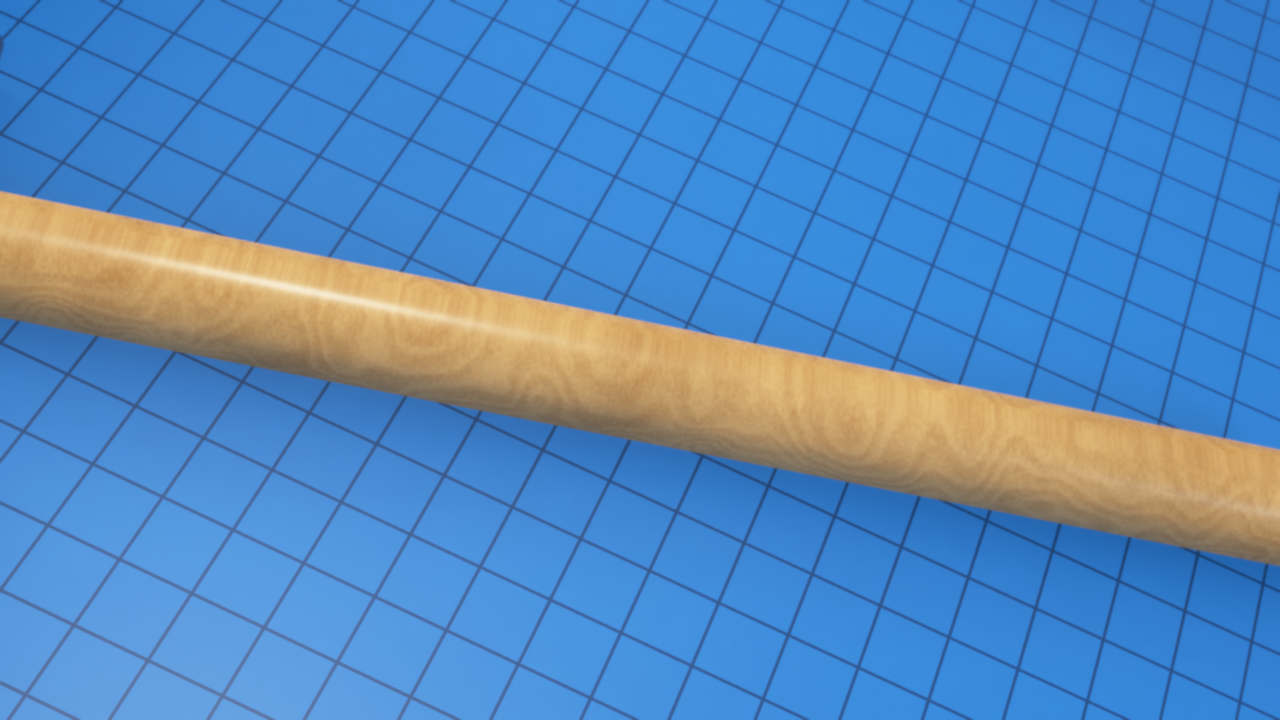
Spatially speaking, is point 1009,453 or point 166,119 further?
point 166,119

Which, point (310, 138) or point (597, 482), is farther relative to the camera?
point (310, 138)

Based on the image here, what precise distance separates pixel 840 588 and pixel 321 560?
10.5 centimetres

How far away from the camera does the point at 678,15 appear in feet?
1.423

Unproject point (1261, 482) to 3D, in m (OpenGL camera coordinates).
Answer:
(0.129, -0.025, -0.354)

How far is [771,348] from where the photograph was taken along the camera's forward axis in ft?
1.152

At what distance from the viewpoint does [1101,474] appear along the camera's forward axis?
350mm

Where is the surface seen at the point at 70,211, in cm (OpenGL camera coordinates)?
(-11.2, 2.9, -33.5)

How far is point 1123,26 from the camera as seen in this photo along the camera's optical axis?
46.6 cm

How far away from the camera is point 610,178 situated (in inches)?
15.70

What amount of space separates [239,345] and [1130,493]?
18.3cm

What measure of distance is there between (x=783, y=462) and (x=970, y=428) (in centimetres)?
3.9

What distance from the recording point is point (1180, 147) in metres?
0.443

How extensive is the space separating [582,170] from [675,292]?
39mm

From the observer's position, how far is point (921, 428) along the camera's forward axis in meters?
0.346

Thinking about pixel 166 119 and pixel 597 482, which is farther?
pixel 166 119

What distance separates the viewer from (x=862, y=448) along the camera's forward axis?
34.6cm

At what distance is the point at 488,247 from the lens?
38.0 centimetres

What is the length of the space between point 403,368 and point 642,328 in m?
0.049

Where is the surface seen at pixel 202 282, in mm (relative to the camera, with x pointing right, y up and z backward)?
(-85, 15, -331)

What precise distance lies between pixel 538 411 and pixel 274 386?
0.182ft
